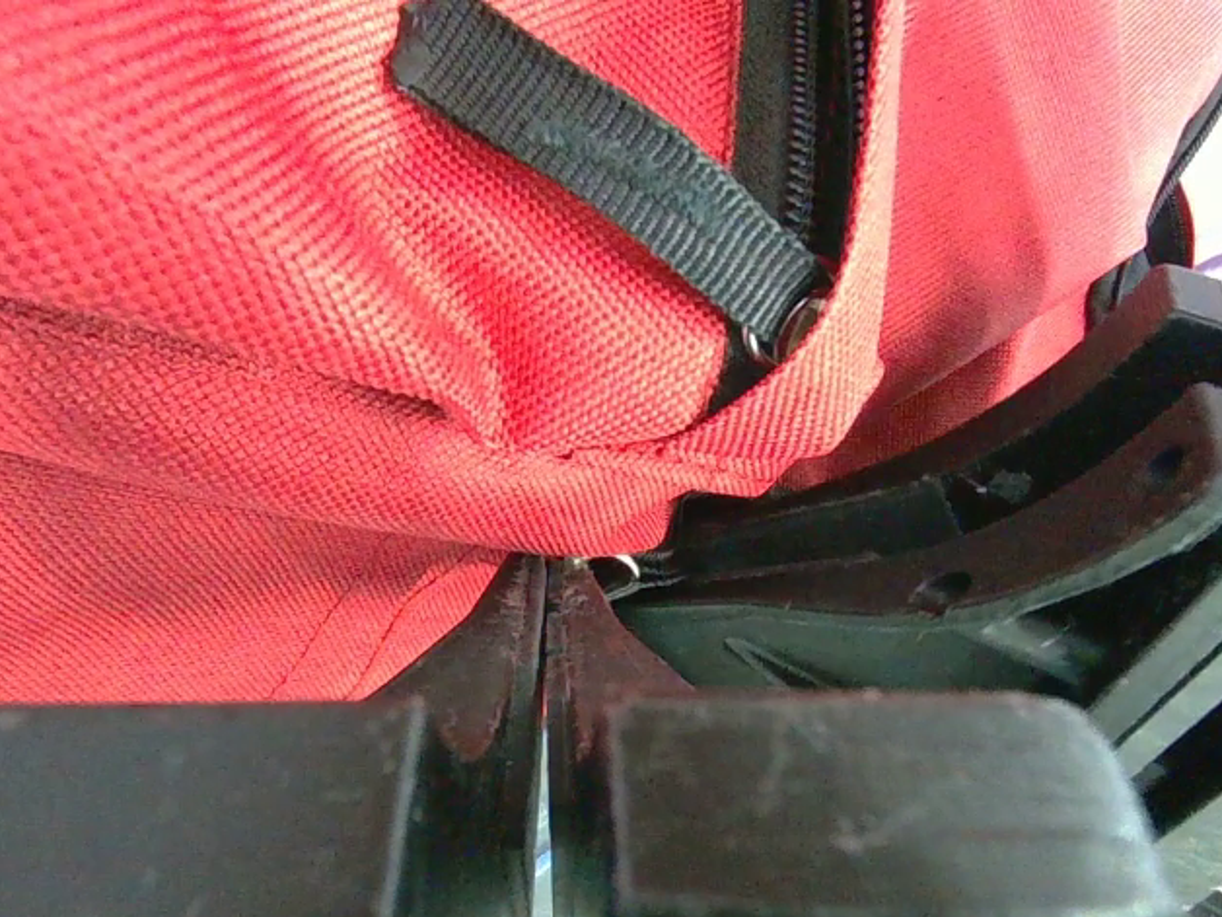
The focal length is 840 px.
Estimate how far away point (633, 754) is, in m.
0.034
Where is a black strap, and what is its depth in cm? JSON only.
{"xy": [473, 67], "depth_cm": 8.9}
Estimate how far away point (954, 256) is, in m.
0.163
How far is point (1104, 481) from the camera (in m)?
0.111
